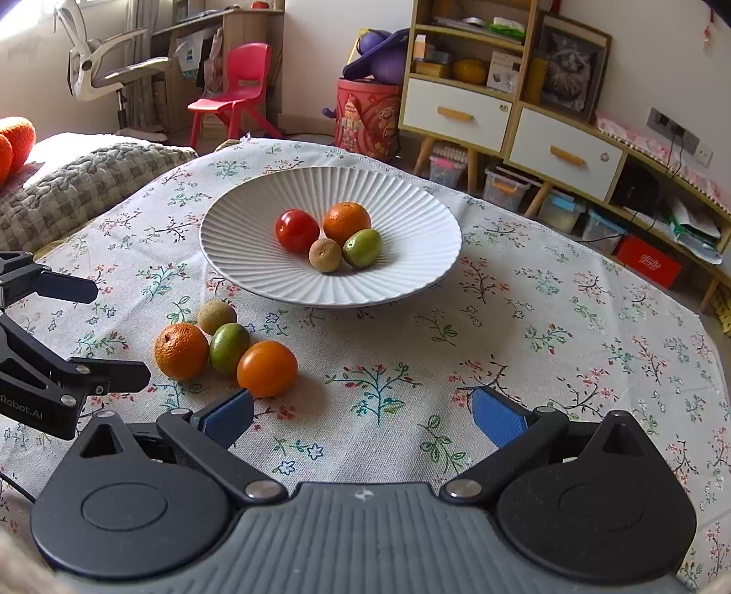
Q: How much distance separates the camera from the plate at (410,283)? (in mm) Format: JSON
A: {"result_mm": 221}
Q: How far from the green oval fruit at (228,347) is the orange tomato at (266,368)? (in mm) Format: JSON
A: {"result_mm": 30}
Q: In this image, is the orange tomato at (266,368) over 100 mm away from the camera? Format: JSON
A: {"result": true}
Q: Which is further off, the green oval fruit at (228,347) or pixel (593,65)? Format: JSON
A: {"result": "pixel (593,65)"}
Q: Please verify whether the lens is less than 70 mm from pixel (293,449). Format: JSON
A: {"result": false}
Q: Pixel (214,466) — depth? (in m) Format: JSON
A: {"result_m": 0.060}
